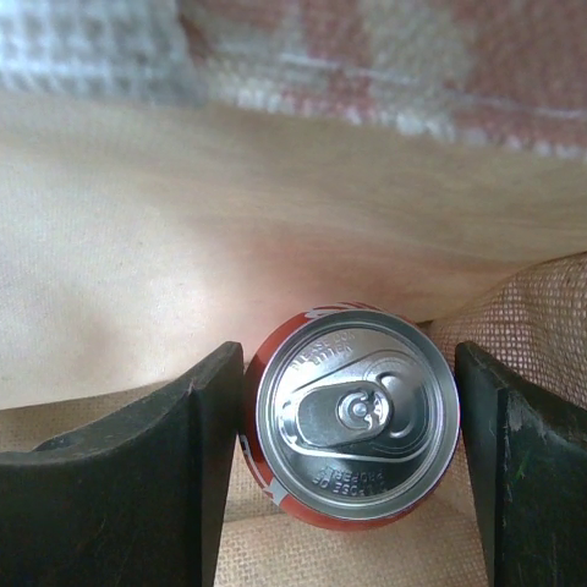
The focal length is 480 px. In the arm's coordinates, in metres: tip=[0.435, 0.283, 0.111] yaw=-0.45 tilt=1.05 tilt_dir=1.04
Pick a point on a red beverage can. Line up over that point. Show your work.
Red beverage can: pixel (352, 416)
Spot straight below the gripper: (350, 350)
Error right in the picture ~ -0.003 m
Error up in the picture ~ -0.017 m
Picture right, in the arm's axes = (cos(yaw), sin(yaw)) = (cos(-0.45), sin(-0.45)) = (0.900, -0.435)
Picture up, in the arm's axes = (-sin(yaw), cos(yaw)) = (0.435, 0.900)
Move = error right * picture right + error up * picture up = -0.003 * (0.900, -0.435) + (-0.017) * (0.435, 0.900) = (-0.010, -0.014) m
New position = tip + move = (0.435, 0.283) + (-0.010, -0.014) = (0.425, 0.269) m
Distance to move = sqrt((-0.010)**2 + (-0.014)**2) = 0.017 m
Lined up to begin with (within 0.02 m)? 0.017 < 0.02, so yes
